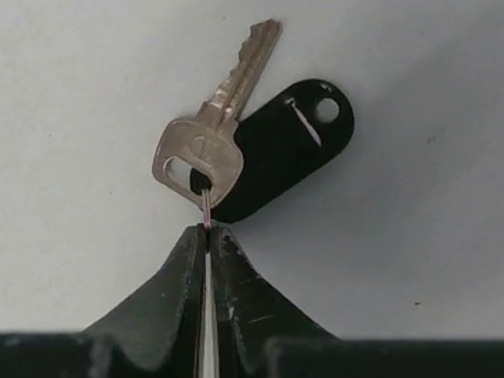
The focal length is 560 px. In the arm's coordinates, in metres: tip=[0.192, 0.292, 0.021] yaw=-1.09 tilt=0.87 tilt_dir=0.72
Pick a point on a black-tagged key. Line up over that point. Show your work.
Black-tagged key: at (301, 130)
Where the gripper would land: (215, 235)
Offset right in the image: about 0.024 m
Offset up in the image: about 0.029 m
Image right, in the arm's axes = (cos(yaw), sin(yaw)) = (cos(-1.09), sin(-1.09)) = (0.462, -0.887)
Image up, in the arm's axes = (-sin(yaw), cos(yaw)) = (0.887, 0.462)
Move = offset right * image right + offset up * image up = 0.024 * (0.462, -0.887) + 0.029 * (0.887, 0.462) = (0.037, -0.008) m
Goal = tip + move = (0.192, 0.292) + (0.037, -0.008) = (0.229, 0.284) m
Length of the move = sqrt(0.037^2 + (-0.008)^2) = 0.038 m
Already lined up (within 0.02 m)? 0.038 >= 0.02, so no
